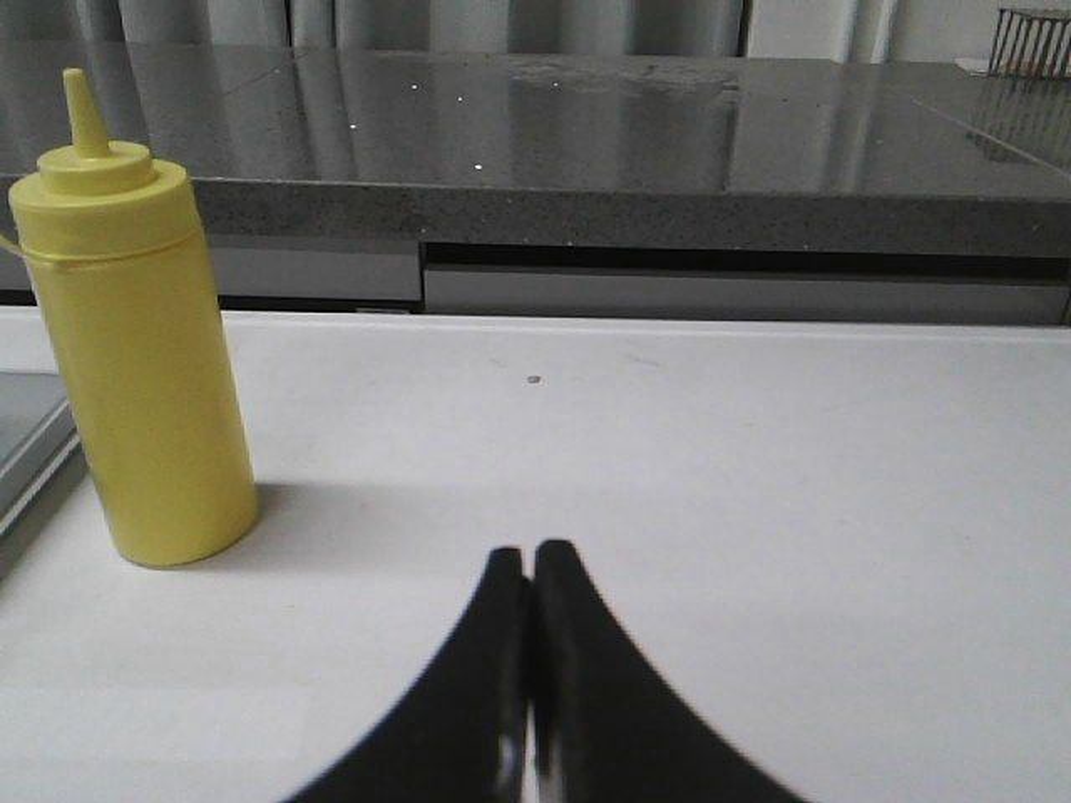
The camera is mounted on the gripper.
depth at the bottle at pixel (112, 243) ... 28.9 centimetres
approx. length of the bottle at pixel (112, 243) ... 19.7 centimetres
